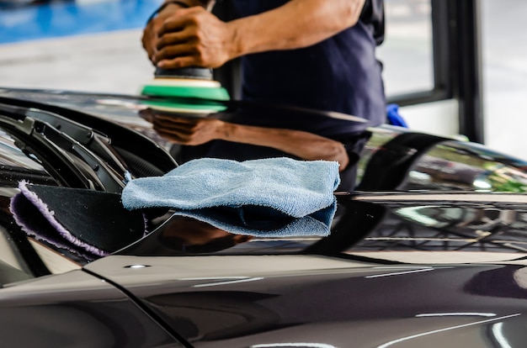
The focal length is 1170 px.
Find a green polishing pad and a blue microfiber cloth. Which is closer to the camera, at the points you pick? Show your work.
Green polishing pad: at (185, 95), depth ≈ 215.9 cm
Blue microfiber cloth: at (244, 192), depth ≈ 150.0 cm
Compare the depths: 150.0 < 215.9
Closer: blue microfiber cloth
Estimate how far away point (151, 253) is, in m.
1.430
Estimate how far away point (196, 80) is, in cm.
218.3
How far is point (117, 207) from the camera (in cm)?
155.2
